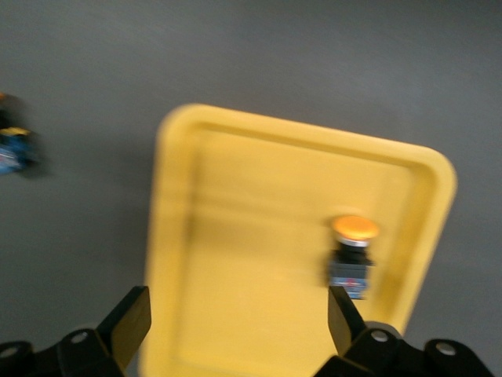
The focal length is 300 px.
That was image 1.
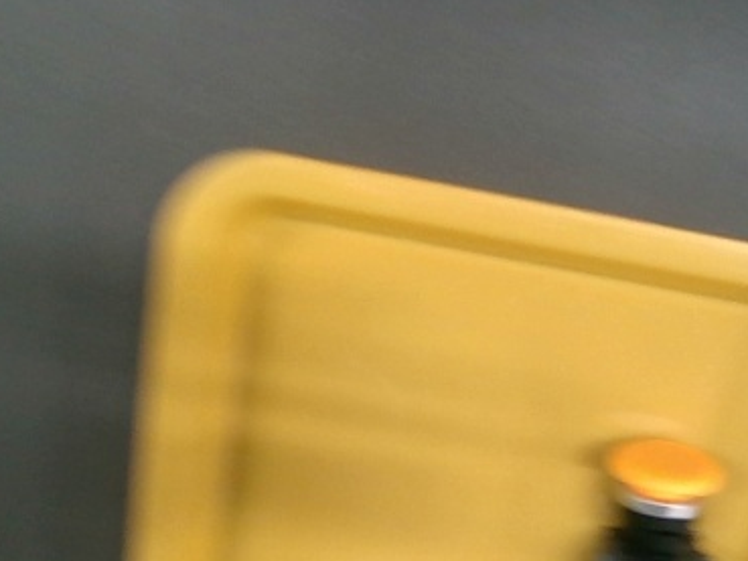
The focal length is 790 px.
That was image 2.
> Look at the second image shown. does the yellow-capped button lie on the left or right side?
Right
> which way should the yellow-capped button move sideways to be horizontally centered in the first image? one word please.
Left
